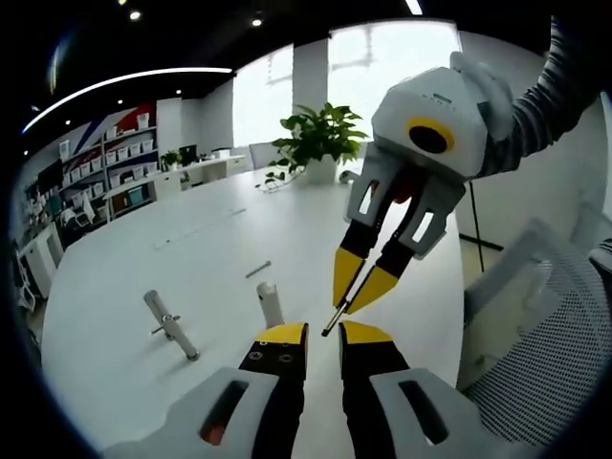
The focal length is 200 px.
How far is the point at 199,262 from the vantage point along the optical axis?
0.329m

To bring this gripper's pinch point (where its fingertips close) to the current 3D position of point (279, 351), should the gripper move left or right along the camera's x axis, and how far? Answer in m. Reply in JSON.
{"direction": "left", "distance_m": 0.021}

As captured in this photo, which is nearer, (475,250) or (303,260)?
(303,260)

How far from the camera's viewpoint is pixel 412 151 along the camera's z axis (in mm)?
109

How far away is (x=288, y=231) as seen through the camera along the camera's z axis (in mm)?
444

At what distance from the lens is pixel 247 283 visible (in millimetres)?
285

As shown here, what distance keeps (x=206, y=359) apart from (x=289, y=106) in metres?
3.546

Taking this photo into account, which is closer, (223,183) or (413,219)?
(413,219)

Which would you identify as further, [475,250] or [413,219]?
[475,250]

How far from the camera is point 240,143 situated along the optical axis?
384.0 centimetres

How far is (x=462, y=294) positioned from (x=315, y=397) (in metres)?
0.254

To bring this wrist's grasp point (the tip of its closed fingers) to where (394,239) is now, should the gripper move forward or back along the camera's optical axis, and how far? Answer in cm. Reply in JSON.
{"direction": "forward", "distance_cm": 2.2}

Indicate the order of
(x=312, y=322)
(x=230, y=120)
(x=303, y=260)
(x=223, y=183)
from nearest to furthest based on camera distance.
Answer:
(x=312, y=322) → (x=303, y=260) → (x=223, y=183) → (x=230, y=120)

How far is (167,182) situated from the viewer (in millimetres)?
2131

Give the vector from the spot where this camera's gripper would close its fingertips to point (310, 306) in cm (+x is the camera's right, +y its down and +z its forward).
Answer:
(-1.5, 3.3, 13.1)

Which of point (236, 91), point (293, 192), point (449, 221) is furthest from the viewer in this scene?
point (236, 91)

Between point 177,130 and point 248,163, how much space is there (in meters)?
2.705

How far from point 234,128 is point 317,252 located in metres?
4.568

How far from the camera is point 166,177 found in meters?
2.110

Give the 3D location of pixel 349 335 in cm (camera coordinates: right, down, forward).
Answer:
(1.5, 4.9, 8.9)

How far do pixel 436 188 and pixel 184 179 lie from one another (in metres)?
4.560

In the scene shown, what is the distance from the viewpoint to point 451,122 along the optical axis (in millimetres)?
67

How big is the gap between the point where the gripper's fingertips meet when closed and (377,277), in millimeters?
52

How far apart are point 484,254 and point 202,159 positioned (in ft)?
14.768

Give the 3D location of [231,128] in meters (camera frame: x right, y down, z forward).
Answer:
(-1.968, -2.394, 3.827)

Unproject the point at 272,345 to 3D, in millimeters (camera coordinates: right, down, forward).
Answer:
(-22, 51, 82)

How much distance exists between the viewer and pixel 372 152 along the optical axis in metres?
0.139
